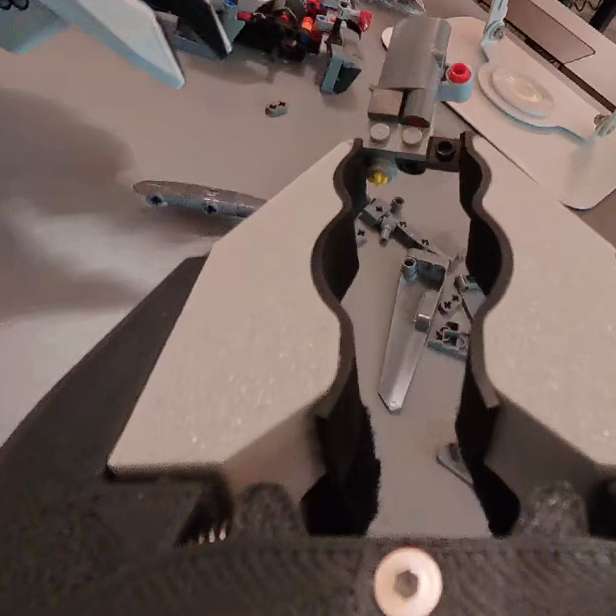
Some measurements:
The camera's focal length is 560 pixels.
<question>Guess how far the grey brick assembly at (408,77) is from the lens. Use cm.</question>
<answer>13.1 centimetres</answer>
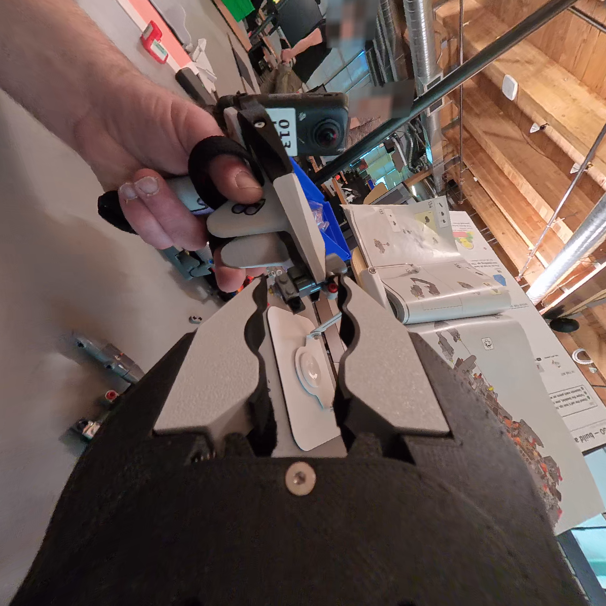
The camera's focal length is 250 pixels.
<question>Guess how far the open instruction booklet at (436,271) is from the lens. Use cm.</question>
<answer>41.0 centimetres</answer>
